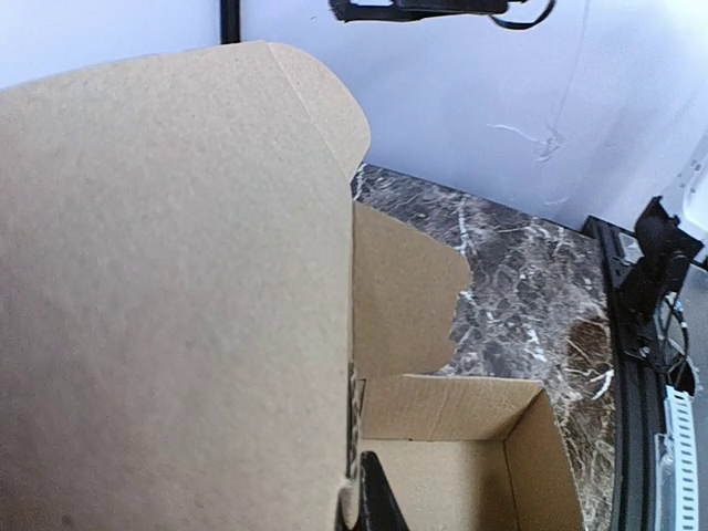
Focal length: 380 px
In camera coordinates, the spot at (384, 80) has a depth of 23.1 inches.
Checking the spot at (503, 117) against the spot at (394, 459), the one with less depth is the spot at (394, 459).
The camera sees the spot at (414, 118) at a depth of 24.1 inches.
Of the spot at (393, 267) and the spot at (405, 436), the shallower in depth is the spot at (393, 267).
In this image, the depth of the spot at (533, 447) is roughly 7.3 inches.
